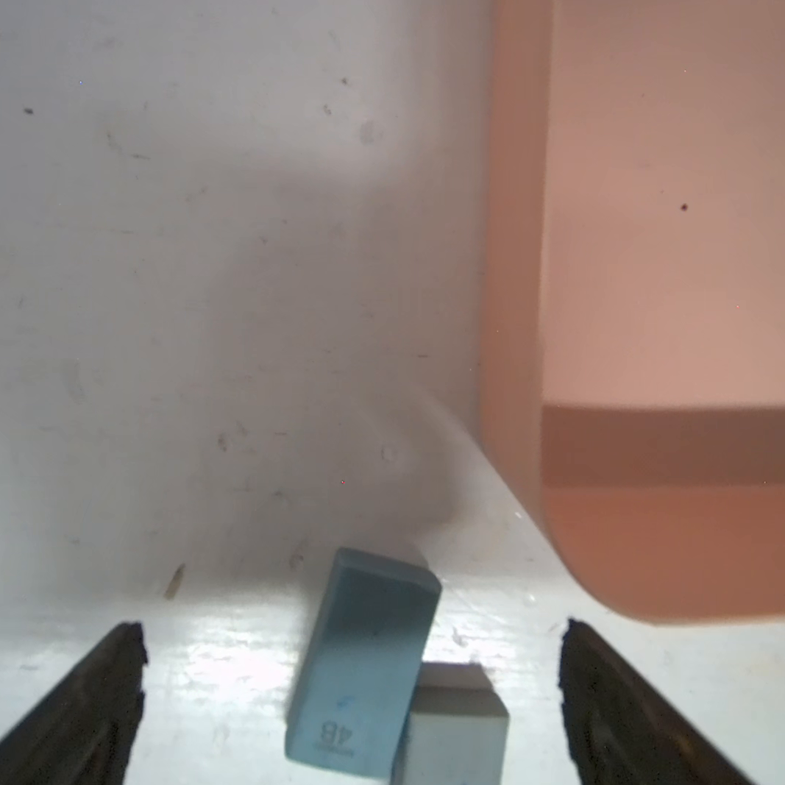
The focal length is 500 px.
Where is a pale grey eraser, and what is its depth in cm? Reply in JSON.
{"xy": [448, 752], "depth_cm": 11.7}
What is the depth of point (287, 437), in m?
0.116
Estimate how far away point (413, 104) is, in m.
0.113
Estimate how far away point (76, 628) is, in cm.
11.3
